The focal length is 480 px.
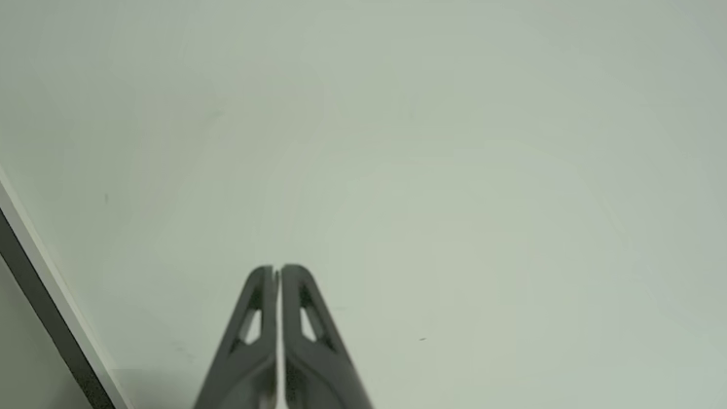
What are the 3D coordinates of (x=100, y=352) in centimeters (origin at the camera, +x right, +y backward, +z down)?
(-45.1, -73.6, 25.5)

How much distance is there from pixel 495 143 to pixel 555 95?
0.080m

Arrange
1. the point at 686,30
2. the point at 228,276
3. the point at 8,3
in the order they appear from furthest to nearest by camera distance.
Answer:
the point at 228,276 → the point at 686,30 → the point at 8,3

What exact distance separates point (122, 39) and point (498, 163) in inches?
18.95

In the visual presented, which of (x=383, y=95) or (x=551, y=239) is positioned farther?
(x=551, y=239)

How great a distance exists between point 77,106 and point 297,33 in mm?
291

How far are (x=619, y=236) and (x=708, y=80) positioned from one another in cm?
20.6

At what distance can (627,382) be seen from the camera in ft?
2.697

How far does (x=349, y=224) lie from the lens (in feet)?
2.182

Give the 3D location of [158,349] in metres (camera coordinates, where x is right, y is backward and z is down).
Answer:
(-0.345, -0.742, 0.245)

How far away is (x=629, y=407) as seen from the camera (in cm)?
84.9

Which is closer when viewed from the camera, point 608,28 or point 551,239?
point 608,28

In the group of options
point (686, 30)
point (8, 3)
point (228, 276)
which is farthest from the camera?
point (228, 276)

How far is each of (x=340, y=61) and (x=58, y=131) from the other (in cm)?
37.3

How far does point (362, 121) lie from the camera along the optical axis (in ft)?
1.974

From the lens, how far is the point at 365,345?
2.511 ft

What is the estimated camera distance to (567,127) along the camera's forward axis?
2.053 feet

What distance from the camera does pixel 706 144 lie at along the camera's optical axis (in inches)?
25.32

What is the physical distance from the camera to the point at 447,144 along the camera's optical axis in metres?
0.625

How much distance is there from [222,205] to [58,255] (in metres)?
0.278

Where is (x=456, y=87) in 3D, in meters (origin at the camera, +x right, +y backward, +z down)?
(0.104, -0.593, -0.135)

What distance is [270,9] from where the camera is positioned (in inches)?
21.00
